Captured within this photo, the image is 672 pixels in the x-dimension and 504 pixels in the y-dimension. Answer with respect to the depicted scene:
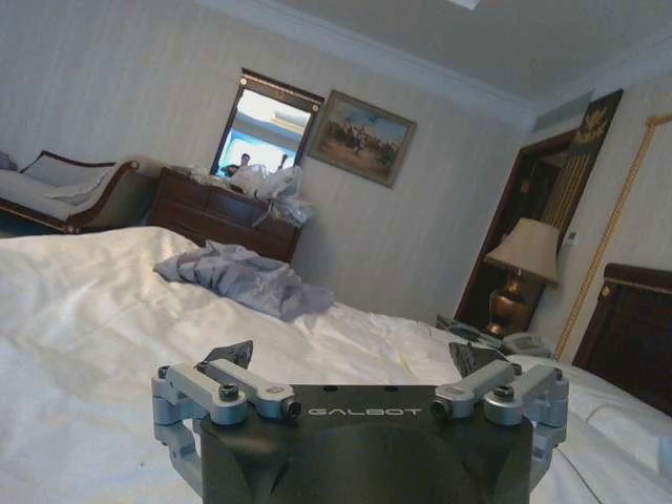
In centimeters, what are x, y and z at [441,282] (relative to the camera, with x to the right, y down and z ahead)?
(100.8, 25.9, 375.8)

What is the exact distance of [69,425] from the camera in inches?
17.42

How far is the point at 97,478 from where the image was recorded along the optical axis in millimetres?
391

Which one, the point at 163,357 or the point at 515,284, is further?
the point at 515,284

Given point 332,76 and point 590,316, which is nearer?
point 590,316

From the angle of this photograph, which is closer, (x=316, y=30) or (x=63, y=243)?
(x=63, y=243)

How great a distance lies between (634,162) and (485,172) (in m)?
1.566

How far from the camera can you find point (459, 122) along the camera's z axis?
3.640 metres

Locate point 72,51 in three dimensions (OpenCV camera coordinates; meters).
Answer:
(-2.220, -1.746, 3.502)

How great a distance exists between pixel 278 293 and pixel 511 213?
2.949 m

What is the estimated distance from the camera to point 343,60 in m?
3.570

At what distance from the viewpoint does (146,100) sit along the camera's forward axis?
355.5 cm

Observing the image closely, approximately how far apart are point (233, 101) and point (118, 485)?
3559 mm

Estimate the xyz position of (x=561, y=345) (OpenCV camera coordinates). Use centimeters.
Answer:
(124.3, 49.4, 220.4)

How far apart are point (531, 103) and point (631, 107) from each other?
4.374ft

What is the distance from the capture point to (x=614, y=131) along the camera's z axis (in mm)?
2407

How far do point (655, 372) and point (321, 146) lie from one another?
2.824 m

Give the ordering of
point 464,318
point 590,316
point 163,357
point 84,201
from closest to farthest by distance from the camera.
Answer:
point 163,357
point 590,316
point 84,201
point 464,318

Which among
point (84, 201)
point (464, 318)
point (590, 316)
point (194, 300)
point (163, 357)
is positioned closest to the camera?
point (163, 357)

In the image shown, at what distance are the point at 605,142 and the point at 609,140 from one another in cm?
2.8

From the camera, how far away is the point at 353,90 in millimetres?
3595

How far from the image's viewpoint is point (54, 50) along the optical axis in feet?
11.474

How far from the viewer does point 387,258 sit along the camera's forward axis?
3.731 m
